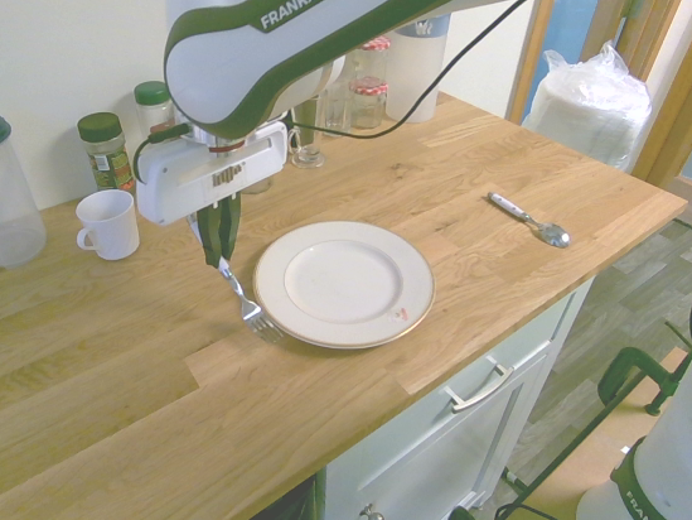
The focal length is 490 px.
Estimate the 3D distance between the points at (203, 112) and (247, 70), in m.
0.050
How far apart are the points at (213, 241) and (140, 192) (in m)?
0.125
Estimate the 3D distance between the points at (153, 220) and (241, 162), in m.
0.123
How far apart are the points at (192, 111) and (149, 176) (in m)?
0.135
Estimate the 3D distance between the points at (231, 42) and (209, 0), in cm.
12.3
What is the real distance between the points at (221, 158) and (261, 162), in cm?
6.4
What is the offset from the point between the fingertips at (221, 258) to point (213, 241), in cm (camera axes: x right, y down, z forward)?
-0.3, -2.3, -3.6
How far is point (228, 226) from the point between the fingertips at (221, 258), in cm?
5.2
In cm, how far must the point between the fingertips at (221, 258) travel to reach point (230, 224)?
5.5
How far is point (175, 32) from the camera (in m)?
0.365
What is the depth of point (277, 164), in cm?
61.9
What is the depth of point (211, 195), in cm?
55.0
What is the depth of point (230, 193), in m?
0.575
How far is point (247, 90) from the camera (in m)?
0.351
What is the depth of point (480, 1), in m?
0.312
